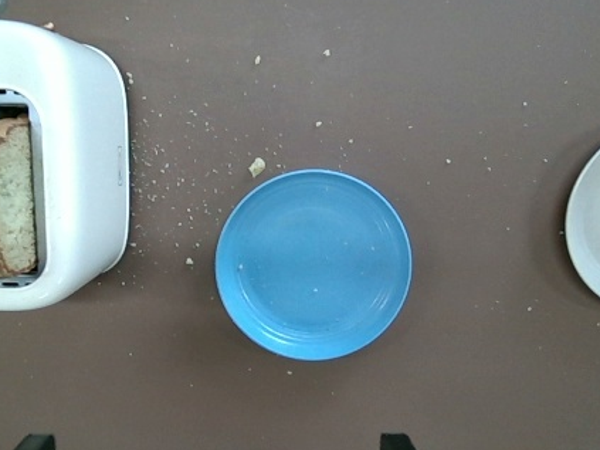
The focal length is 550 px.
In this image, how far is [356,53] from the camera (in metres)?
0.547

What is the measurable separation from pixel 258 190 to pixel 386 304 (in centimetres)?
17.7

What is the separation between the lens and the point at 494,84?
1.830 ft

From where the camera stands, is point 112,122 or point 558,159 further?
point 558,159

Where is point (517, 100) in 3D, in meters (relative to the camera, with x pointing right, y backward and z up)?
(0.212, -0.561, 0.123)

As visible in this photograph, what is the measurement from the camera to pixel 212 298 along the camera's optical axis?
0.582m

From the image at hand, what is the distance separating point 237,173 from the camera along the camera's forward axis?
56.2 centimetres

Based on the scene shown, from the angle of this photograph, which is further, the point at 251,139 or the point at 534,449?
the point at 534,449

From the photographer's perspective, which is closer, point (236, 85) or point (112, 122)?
point (112, 122)

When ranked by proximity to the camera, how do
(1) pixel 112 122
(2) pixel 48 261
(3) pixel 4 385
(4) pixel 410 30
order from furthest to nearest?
(3) pixel 4 385, (4) pixel 410 30, (1) pixel 112 122, (2) pixel 48 261

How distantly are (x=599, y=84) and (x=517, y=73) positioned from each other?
8.1cm

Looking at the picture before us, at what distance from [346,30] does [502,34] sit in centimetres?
15.1

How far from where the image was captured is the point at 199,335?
1.928 feet

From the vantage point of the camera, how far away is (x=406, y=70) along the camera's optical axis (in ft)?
1.812

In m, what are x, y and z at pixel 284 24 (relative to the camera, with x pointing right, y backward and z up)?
(-0.016, -0.540, 0.195)

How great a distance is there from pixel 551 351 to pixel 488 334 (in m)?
0.070

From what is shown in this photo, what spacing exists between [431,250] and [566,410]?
0.238 m

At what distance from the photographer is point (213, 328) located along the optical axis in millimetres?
587

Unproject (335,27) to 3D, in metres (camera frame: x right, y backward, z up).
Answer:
(0.033, -0.543, 0.192)

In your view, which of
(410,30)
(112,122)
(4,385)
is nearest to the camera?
(112,122)

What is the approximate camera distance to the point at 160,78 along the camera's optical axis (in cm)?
54.2

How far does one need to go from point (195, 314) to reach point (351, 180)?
0.217 m

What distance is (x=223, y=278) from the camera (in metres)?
0.559
